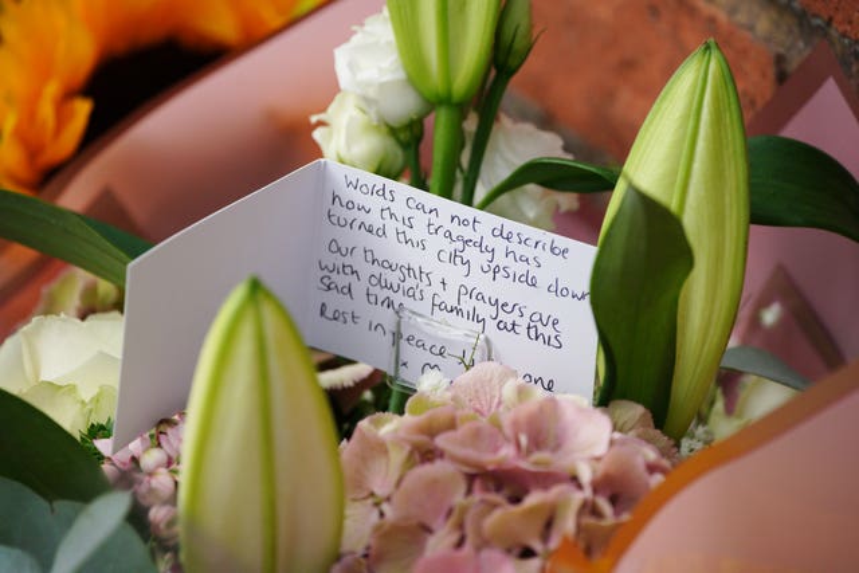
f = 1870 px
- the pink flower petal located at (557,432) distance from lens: 423 mm.
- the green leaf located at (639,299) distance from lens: 433 mm.
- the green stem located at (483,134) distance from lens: 547 mm.
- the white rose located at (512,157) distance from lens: 562 mm.
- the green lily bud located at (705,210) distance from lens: 439 mm.
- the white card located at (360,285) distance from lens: 499 mm.
